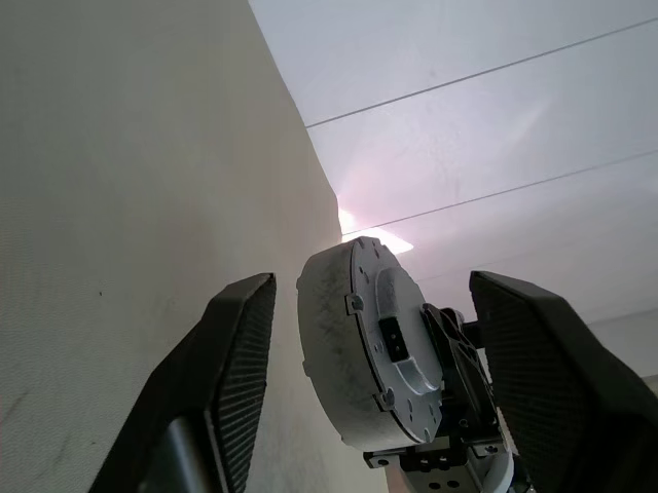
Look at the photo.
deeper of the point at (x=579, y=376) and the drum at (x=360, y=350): the drum at (x=360, y=350)
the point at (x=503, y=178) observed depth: 0.803 metres
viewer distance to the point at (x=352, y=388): 0.129 metres
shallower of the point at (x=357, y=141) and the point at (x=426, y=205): the point at (x=357, y=141)
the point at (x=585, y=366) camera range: 0.063 metres
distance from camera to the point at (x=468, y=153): 0.753 metres
